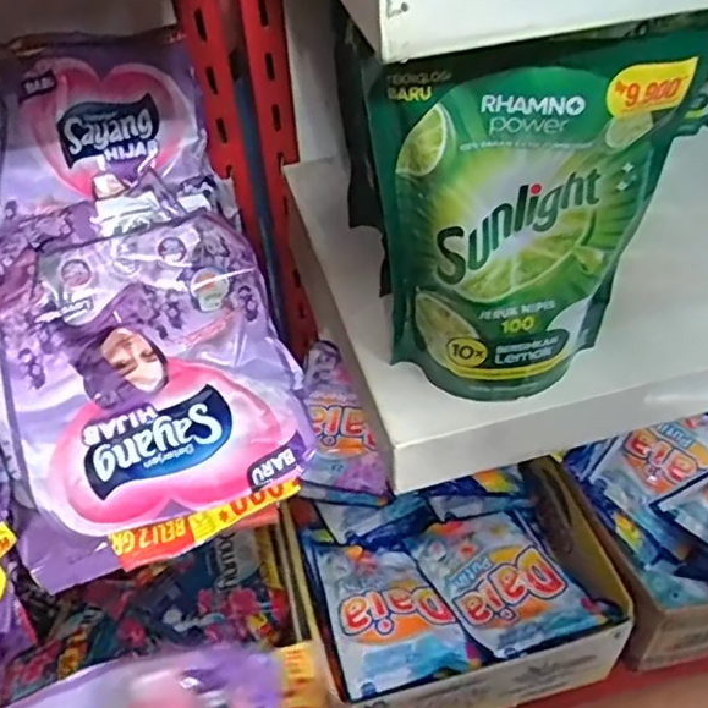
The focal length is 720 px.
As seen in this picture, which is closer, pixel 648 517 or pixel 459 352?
pixel 459 352

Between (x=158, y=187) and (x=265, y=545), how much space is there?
1.145 feet

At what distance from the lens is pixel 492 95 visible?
1.013ft

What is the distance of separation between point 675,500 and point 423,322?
35.7cm

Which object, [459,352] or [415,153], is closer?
[415,153]

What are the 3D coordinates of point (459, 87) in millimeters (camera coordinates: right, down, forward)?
(45, -114, 306)

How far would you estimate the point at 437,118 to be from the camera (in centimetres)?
30.9

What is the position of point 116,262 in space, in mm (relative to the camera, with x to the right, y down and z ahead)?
(-128, -49, 385)

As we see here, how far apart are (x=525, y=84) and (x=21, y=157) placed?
0.35m

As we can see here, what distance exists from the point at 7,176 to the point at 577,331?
38.2cm

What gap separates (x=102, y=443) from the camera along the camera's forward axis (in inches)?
13.94

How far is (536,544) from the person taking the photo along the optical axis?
645 mm

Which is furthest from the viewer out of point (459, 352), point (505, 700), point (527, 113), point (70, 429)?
point (505, 700)

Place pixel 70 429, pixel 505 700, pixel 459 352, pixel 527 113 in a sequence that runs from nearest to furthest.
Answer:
pixel 527 113 → pixel 70 429 → pixel 459 352 → pixel 505 700

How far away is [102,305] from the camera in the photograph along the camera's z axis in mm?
381

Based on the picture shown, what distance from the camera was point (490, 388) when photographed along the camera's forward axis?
41.4 centimetres

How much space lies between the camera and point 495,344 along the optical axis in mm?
387

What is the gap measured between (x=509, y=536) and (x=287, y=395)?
13.08 inches

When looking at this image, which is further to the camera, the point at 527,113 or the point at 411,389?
the point at 411,389

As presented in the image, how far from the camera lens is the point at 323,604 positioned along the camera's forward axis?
0.57 m

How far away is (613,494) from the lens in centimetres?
63.0

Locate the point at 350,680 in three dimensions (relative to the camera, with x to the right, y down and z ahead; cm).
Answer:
(-0.3, 23.3, 52.3)

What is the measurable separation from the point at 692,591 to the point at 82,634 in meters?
0.49
